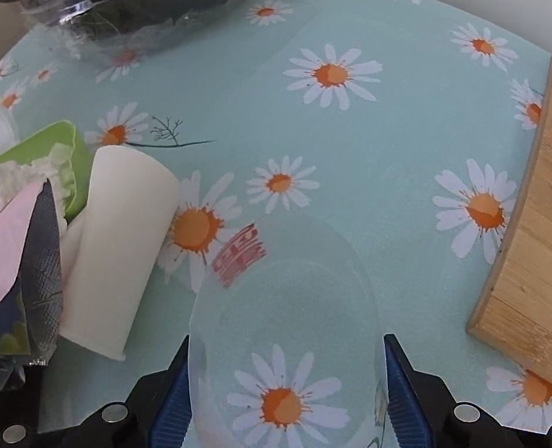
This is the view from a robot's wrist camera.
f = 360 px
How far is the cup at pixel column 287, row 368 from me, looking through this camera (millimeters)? approx. 159 millimeters
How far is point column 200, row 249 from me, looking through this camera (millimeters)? approx. 192 millimeters
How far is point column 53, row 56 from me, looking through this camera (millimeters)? approx. 316 millimeters
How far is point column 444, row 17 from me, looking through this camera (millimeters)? approx. 249 millimeters
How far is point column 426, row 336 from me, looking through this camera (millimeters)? approx. 156 millimeters
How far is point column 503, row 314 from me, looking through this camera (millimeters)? approx. 138 millimeters
